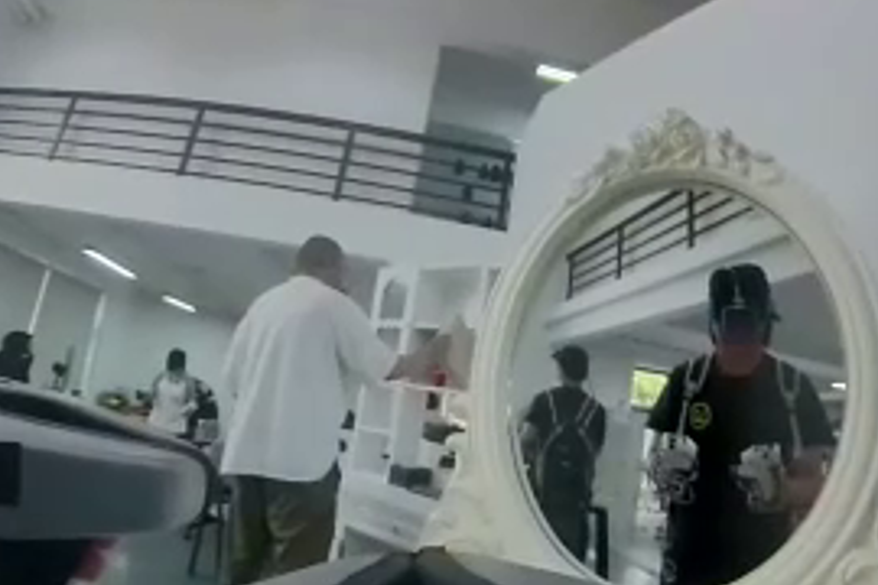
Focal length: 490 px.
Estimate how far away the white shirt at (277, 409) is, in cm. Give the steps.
Physical span ≈ 68.7 cm
Edges: (240, 473), (344, 297)
Span in the image = √((344 - 240)² + (473 - 297)²) = 204 px
Depth = focal length · physical span / span in the image = 490 · 68.7 / 204 = 165.0 cm
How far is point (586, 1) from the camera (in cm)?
421.8
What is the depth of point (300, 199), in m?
3.776
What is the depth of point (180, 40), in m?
3.859
